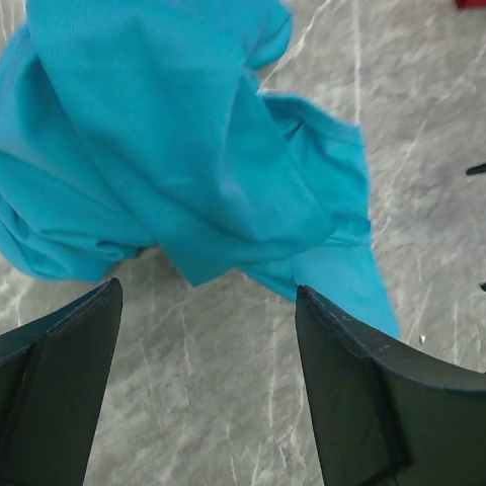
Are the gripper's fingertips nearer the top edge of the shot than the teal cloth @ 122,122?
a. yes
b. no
b
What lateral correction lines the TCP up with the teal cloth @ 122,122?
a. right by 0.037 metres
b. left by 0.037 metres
b
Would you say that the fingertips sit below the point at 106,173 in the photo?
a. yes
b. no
a
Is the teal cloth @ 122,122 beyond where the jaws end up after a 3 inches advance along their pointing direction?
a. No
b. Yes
a
